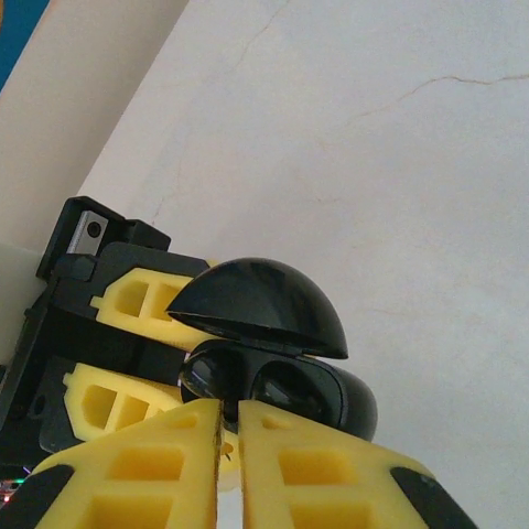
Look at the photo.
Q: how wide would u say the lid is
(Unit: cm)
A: 2.0 cm
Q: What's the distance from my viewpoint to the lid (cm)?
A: 8.7 cm
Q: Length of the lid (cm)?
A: 3.5 cm
